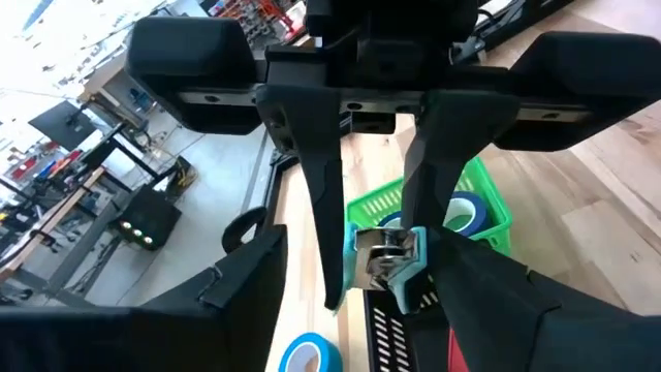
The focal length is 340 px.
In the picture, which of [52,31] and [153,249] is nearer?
[153,249]

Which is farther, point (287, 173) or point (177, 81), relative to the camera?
point (287, 173)

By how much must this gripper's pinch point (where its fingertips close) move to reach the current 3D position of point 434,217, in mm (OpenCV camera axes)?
(27, -9, 13)

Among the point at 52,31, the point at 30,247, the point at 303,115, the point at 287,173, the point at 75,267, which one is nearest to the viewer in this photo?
the point at 303,115

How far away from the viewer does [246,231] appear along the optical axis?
0.568 metres

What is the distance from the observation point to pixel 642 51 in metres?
0.108

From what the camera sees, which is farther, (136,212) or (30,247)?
(136,212)

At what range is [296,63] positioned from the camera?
119 mm

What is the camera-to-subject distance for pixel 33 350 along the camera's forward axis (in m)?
0.036

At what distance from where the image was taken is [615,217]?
0.269 metres

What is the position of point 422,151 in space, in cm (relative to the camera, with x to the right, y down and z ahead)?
(3.3, -1.4, 12.3)

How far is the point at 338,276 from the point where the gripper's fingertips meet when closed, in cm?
1.6

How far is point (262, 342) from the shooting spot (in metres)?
0.081

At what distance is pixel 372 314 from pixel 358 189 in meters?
0.243

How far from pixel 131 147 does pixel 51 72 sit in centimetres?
105.6

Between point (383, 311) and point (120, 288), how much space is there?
346.1 centimetres

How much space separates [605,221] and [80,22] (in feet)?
15.719

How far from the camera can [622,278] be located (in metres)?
0.239

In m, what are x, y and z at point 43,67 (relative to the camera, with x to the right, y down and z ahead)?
(-3.005, -1.260, 3.437)

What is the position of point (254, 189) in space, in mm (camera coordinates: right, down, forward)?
(-670, 5, 2855)

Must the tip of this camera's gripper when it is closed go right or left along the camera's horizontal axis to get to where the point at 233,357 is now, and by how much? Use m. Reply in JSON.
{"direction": "left", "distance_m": 0.029}

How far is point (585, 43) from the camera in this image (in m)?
0.110

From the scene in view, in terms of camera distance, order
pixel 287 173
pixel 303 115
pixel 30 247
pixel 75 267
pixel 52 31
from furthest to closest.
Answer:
1. pixel 52 31
2. pixel 75 267
3. pixel 30 247
4. pixel 287 173
5. pixel 303 115

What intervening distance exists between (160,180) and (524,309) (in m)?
4.155

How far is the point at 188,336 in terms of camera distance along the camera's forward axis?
48mm

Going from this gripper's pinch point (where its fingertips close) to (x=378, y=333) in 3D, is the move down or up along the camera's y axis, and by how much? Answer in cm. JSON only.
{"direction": "down", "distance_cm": 9.8}

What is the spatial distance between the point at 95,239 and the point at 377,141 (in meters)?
3.378
